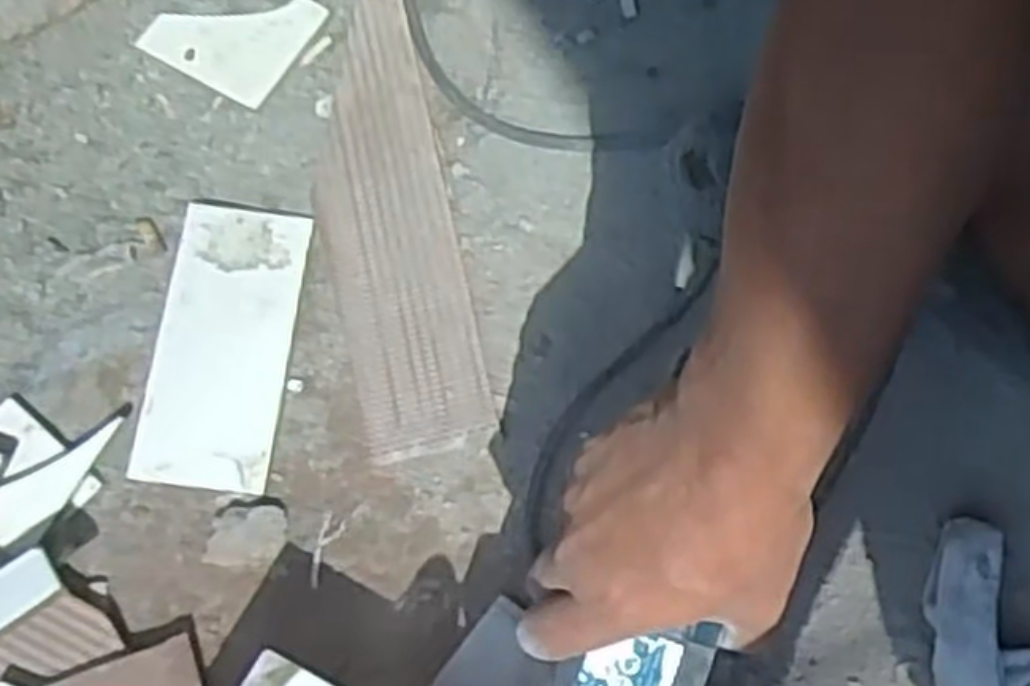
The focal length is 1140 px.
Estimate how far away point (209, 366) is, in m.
0.645
